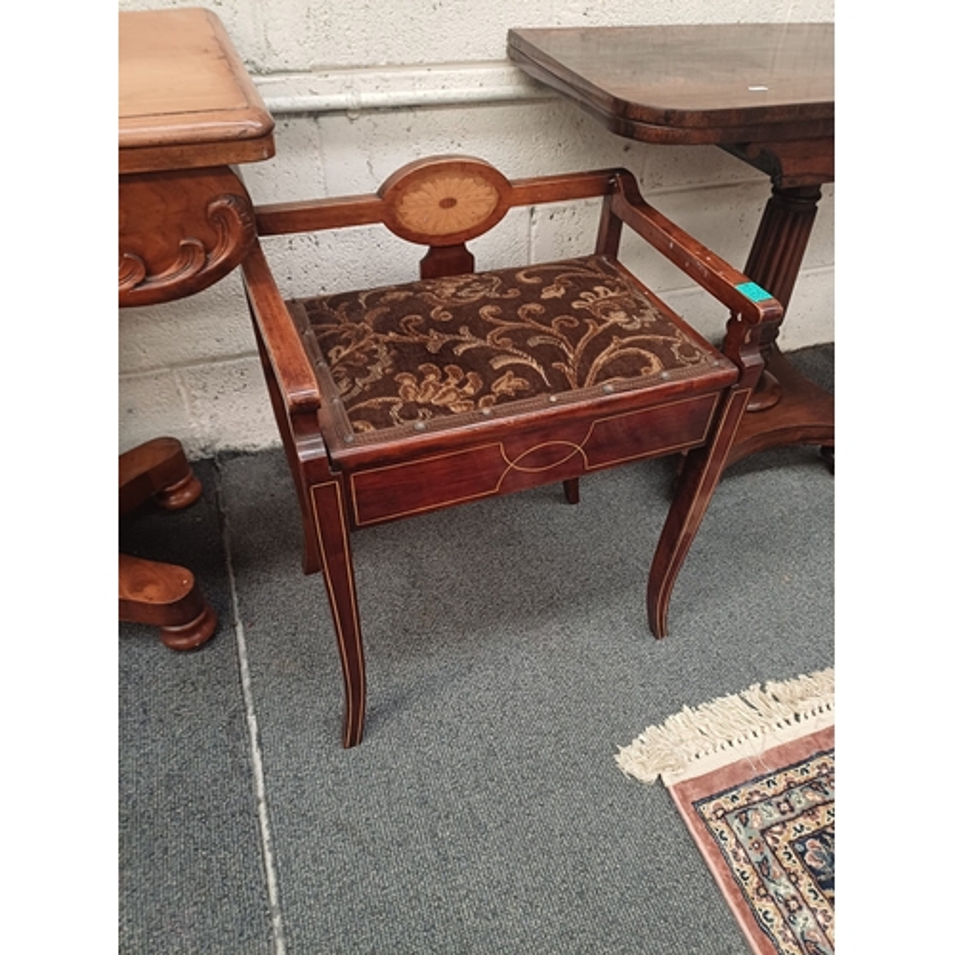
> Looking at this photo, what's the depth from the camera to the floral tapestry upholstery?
115.1 centimetres.
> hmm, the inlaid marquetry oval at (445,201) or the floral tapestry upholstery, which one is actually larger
The floral tapestry upholstery.
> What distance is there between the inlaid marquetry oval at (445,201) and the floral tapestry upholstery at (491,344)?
20.0 centimetres.
